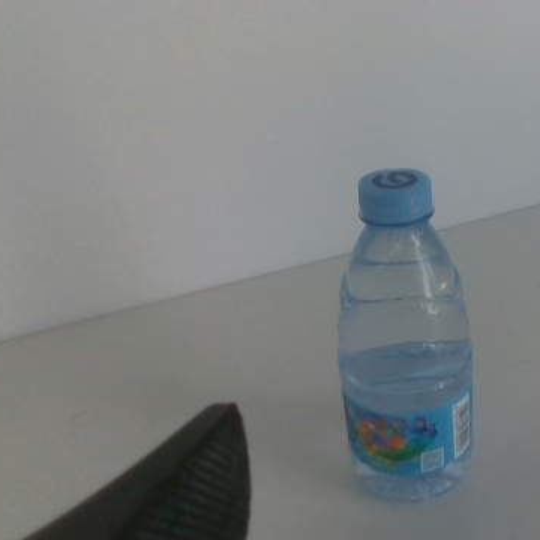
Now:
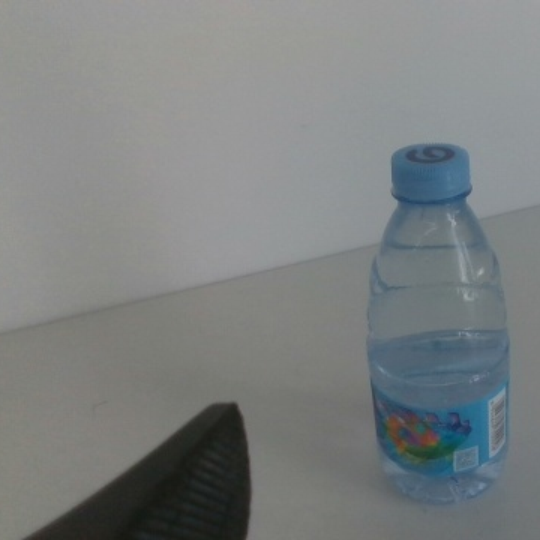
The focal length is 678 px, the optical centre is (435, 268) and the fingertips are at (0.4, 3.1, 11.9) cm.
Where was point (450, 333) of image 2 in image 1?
[415, 345]
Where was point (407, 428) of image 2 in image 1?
[376, 432]
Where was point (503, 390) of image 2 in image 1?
[466, 395]
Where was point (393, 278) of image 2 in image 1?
[362, 293]
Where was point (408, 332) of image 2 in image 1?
[376, 344]
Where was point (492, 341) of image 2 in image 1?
[456, 350]
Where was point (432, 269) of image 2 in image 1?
[398, 284]
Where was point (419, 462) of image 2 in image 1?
[388, 464]
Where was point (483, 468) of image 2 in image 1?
[449, 468]
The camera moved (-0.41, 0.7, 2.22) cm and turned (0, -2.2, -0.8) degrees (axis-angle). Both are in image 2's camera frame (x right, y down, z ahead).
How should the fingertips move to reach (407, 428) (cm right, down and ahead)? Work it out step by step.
Same point in image 1: (376, 432)
Lens distortion: small
Corrected for the turn = (376, 432) rotated by (0, 2.2, 0.8) degrees = (400, 431)
Disparity in x = 400 − 407 = -7 px, too small to triangulate
Estimated depth ≈ 31.5 cm
Right of the camera = (x − centre x) × depth / focal length = (407 − 435) × 31.5 / 678 = -1.3 cm
Down from the camera = (y − centre y) × depth / focal length = (428 − 268) × 31.5 / 678 = 7.4 cm
From the fingertips = (right, down, depth) − fingertips = (-1.3, 7.4, 31.5) − (0.4, 3.1, 11.9) = (-1.7, 4.3, 19.6) cm
Between the fingers? no
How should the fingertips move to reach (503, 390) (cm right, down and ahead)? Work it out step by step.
Same point in image 1: (466, 395)
Lens distortion: small
Corrected for the turn = (466, 395) rotated by (0, 2.2, 0.8) degrees = (490, 396)
Disparity in x = 490 − 503 = -13 px
Pixels from centre = 490 − 435 = 55 px
Depth = (focal length × move right − pixels from centre × move ahead) / disparity = (678 × (-0.41) − 55 × 2.22) / (-13) = (-277.98 − 122.1) / (-13) = -400.08 / (-13) = 30.8 cm
Right of the camera = (x − centre x) × depth / focal length = (503 − 435) × 30.8 / 678 = 3.1 cm
Down from the camera = (y − centre y) × depth / focal length = (390 − 268) × 30.8 / 678 = 5.5 cm
From the fingertips = (right, down, depth) − fingertips = (3.1, 5.5, 30.8) − (0.4, 3.1, 11.9) = (2.7, 2.4, 18.9) cm
Between the fingers? no
